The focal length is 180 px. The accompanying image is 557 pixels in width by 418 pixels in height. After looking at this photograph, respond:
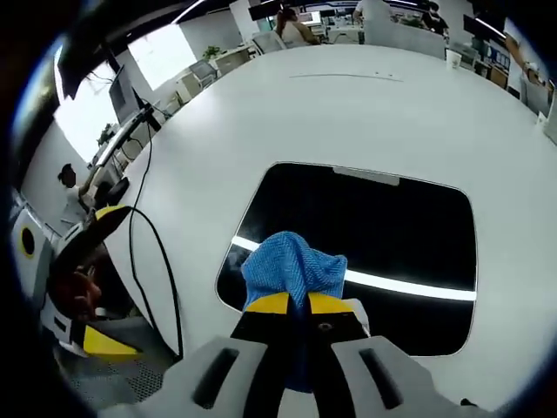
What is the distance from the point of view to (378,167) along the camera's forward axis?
7.09 inches

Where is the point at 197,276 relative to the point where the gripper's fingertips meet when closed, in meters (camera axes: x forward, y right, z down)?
(0.043, -0.106, 0.014)

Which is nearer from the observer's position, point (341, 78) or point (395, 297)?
point (395, 297)

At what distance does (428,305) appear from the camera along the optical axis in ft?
0.315

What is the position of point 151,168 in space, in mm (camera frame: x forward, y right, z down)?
(357, -336, -107)

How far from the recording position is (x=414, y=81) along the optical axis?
0.299m

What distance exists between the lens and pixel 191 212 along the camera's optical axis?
221mm

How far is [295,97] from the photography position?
1.071 feet

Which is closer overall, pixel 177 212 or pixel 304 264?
pixel 304 264

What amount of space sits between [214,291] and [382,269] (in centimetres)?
15.3

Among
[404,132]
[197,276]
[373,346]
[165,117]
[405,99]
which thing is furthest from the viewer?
[165,117]

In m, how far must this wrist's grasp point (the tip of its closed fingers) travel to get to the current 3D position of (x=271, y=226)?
0.065

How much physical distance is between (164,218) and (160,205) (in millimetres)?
41

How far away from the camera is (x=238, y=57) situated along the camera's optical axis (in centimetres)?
260.6

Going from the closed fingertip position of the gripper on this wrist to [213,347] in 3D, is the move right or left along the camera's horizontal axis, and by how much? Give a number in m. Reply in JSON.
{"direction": "left", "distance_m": 0.039}

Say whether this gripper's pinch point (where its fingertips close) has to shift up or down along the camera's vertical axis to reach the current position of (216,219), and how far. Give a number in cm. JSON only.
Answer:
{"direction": "up", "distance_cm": 4.5}

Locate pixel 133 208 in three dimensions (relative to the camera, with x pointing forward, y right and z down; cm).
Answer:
(28.4, -32.0, -0.6)

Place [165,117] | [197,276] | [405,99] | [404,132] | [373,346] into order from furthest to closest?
1. [165,117]
2. [405,99]
3. [404,132]
4. [197,276]
5. [373,346]

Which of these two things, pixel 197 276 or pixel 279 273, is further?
pixel 197 276

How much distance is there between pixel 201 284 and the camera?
16.4 centimetres

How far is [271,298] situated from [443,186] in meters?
0.196

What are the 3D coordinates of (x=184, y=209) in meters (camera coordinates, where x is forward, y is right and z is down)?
(0.230, -0.145, -0.003)

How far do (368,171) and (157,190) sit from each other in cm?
35.4

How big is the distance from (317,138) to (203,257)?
20.5 centimetres

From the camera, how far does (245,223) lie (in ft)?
0.599

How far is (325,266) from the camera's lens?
0.365ft

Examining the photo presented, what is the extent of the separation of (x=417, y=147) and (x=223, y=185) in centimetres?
26.2
